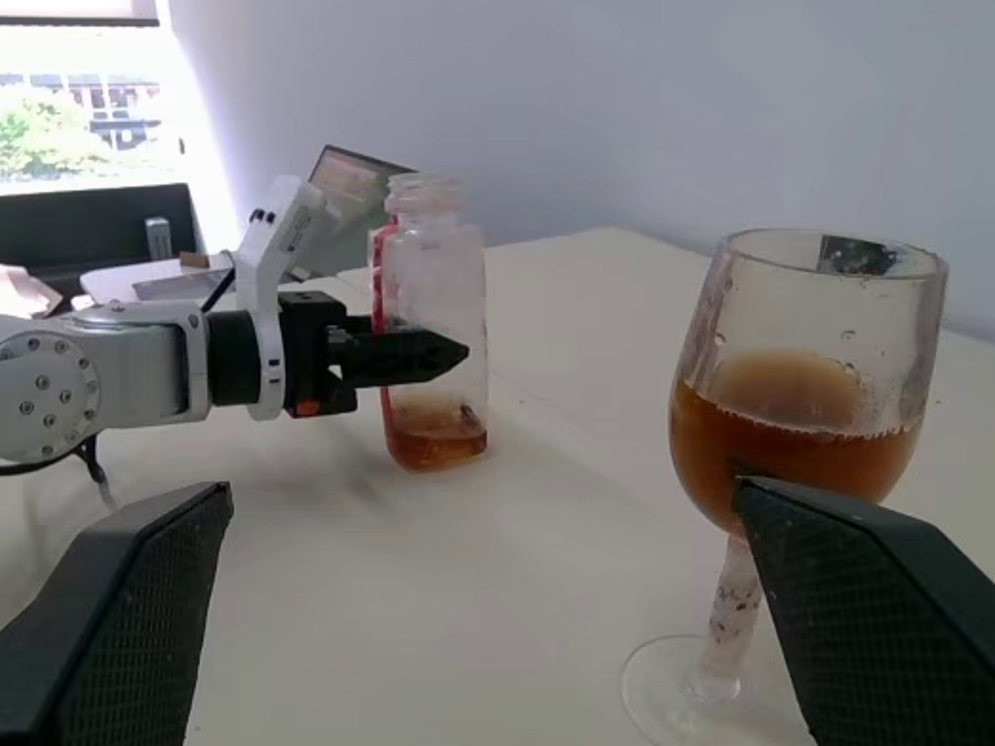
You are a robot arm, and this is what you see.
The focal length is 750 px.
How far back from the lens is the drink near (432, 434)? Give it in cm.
41.2 cm.
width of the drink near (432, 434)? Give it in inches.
2.2 in.
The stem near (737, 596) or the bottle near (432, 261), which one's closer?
The stem.
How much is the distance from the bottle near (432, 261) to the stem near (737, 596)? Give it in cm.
21.0 cm.
